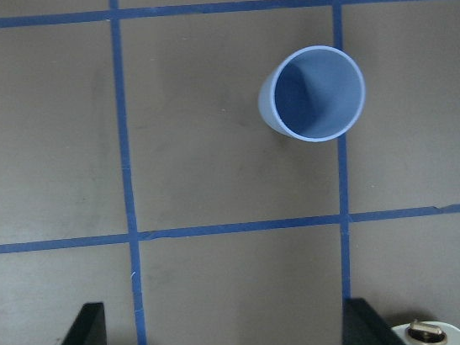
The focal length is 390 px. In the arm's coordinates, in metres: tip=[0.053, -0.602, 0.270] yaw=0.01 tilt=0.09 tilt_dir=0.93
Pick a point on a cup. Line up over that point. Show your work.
Cup: at (311, 98)
Going straight down, the gripper lands at: (193, 213)
Error right in the image ~ 0.125 m
Error up in the image ~ 0.120 m
Image right, in the arm's axes = (cos(yaw), sin(yaw)) = (cos(0.01), sin(0.01)) = (1.000, 0.010)
Image up, in the arm's axes = (-sin(yaw), cos(yaw)) = (-0.010, 1.000)
Move = error right * image right + error up * image up = 0.125 * (1.000, 0.010) + 0.120 * (-0.010, 1.000) = (0.124, 0.121) m
New position = tip + move = (0.053, -0.602) + (0.124, 0.121) = (0.177, -0.481) m
Distance to move = sqrt(0.124**2 + 0.121**2) = 0.173 m
Lined up to begin with (within 0.02 m)? 0.173 >= 0.02, so no
